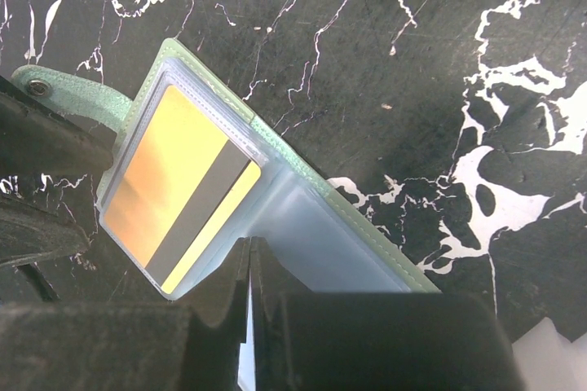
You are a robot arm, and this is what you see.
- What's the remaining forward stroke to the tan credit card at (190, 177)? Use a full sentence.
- Looking down the gripper's axis, the fingertips are behind the tan credit card at (190, 177) by 2.2 cm.
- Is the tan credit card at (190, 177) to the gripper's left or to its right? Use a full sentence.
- The tan credit card at (190, 177) lies to the gripper's left.
